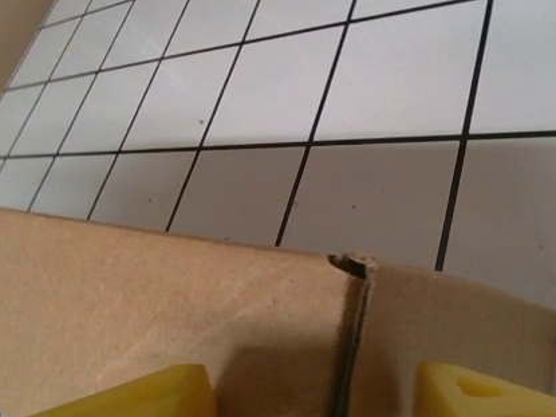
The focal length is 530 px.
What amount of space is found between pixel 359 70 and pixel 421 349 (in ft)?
0.879

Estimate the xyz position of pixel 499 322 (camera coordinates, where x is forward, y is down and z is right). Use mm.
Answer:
(145, 32, 61)

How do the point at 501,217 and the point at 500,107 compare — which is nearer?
the point at 501,217

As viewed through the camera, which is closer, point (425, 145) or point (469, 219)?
point (469, 219)

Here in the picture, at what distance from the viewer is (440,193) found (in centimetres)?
26.9

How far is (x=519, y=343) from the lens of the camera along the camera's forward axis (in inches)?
6.37

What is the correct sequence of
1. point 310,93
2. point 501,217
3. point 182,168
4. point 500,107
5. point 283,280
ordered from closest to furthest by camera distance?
1. point 283,280
2. point 501,217
3. point 500,107
4. point 310,93
5. point 182,168

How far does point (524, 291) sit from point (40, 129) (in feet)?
1.665

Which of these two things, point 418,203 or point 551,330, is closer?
point 551,330

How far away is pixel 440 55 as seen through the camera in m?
0.309

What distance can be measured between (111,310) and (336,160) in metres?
0.218

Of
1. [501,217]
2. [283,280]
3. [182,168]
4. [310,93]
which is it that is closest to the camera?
[283,280]

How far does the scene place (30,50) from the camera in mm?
692

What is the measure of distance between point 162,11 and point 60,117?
5.97 inches

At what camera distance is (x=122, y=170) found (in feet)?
1.449

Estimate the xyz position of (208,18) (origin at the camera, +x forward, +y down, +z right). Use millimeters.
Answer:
(478, -172, -63)

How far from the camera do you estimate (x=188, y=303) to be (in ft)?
0.343

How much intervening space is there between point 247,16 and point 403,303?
1.296ft

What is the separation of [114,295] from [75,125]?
1.473ft

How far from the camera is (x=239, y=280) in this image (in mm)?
98

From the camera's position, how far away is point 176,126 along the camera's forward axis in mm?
428

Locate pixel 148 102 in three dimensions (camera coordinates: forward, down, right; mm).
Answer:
(470, -94, -114)

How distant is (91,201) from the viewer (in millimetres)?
446
